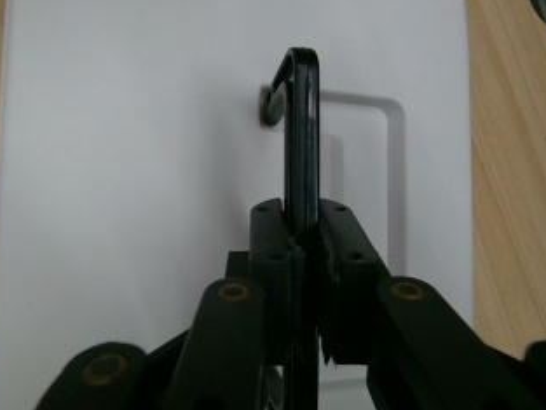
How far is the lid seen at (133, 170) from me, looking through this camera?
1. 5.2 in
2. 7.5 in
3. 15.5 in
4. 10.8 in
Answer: 1
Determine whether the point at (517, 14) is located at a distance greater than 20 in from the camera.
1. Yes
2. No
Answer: 2
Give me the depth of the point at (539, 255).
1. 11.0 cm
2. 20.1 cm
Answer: 2
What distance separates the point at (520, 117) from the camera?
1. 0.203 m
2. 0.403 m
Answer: 1
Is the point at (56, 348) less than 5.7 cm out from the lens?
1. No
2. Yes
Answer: 1
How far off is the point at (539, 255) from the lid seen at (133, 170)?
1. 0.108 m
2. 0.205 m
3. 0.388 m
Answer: 2
